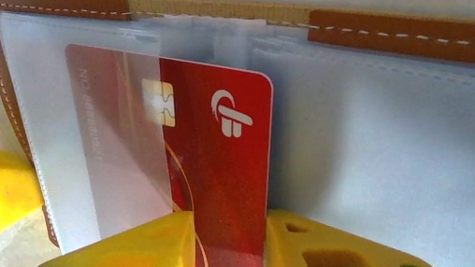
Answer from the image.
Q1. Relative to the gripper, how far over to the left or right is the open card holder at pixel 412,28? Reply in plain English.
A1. Taken left-right from the claw, the open card holder at pixel 412,28 is located 3.2 cm right.

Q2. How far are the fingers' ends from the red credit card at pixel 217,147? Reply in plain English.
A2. The distance from the fingertips to the red credit card at pixel 217,147 is 2.6 cm.

